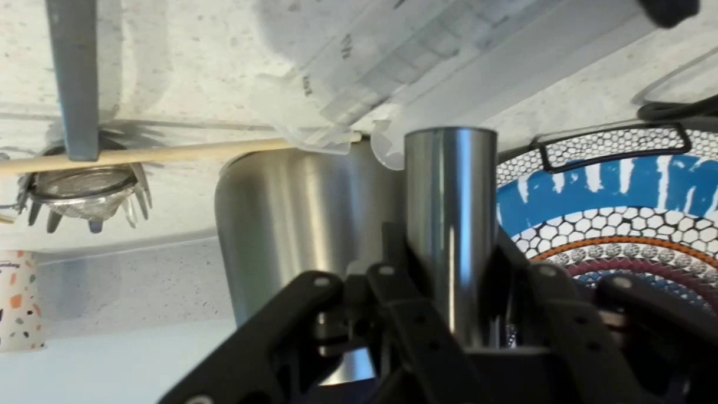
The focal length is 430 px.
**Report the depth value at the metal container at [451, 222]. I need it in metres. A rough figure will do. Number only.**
0.13

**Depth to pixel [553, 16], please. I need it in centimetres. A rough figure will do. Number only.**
16

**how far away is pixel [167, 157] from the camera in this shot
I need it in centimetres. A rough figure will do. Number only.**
21

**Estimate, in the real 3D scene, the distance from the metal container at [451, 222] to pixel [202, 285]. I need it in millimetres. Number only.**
492

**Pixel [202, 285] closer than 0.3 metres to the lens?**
No.

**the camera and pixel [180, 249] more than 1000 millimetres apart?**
No.

